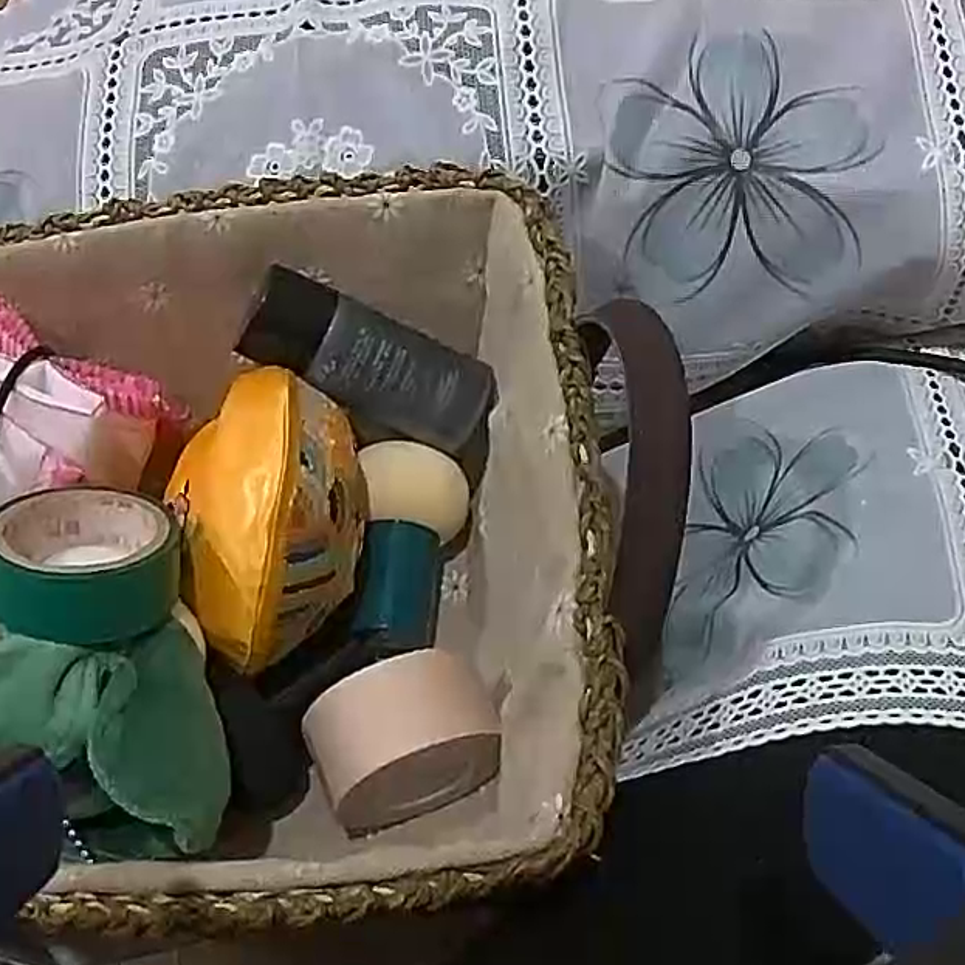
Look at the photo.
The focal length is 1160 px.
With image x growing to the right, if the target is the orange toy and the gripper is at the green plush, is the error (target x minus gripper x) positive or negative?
positive

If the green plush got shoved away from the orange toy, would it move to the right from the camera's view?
no

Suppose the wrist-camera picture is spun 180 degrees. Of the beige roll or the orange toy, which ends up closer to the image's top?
the beige roll

